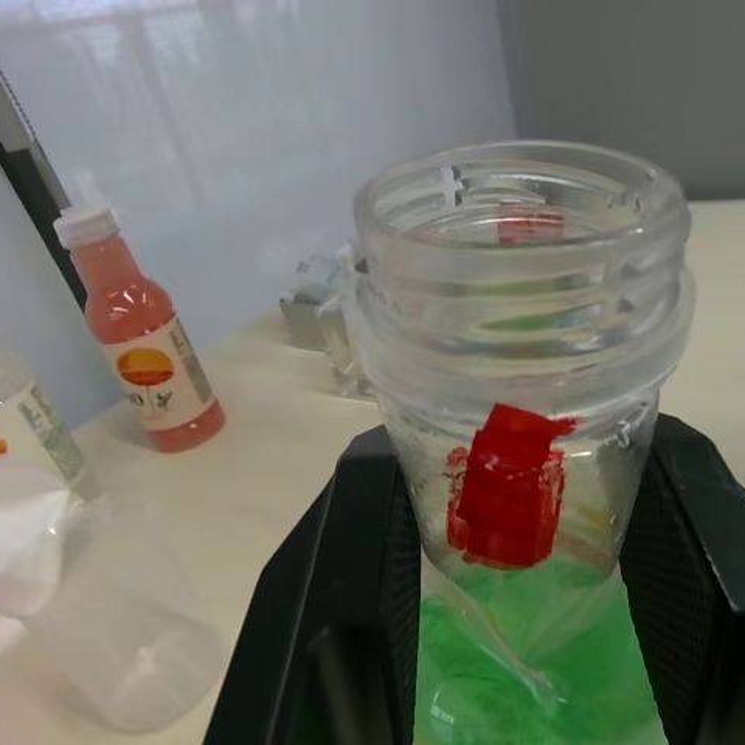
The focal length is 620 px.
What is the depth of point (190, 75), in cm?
77.3
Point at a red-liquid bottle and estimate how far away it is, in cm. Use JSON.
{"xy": [137, 346], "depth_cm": 46.1}
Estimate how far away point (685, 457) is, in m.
0.07
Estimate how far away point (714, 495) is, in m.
0.07
